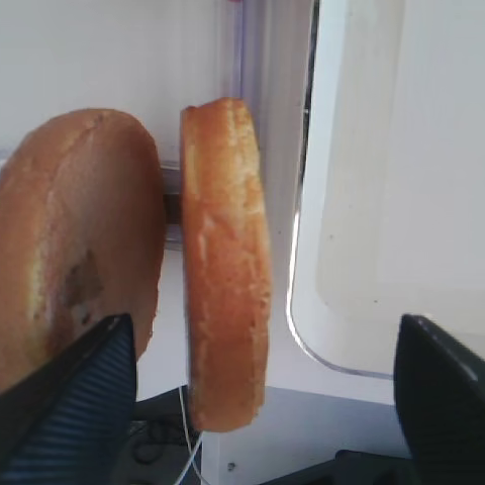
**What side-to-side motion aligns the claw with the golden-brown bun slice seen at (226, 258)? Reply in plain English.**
Best guess: 0.8 centimeters to the left.

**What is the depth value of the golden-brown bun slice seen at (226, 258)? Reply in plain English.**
Somewhere near 10.6 centimeters.

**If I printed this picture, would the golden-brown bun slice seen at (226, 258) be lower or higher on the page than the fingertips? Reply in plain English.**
The golden-brown bun slice seen at (226, 258) is higher in the picture.

